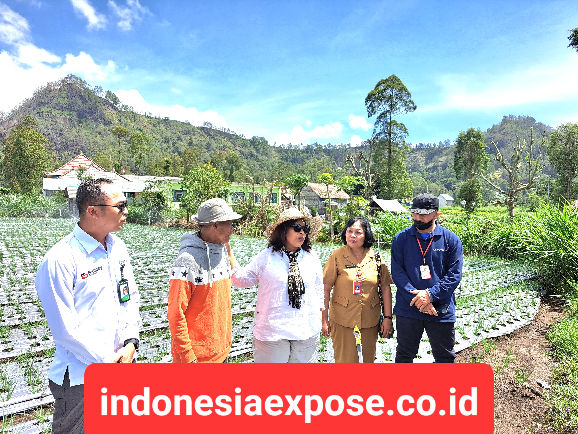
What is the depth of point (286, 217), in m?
2.425
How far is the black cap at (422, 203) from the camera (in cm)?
271.0
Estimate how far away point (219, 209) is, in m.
2.248
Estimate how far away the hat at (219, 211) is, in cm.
232.0
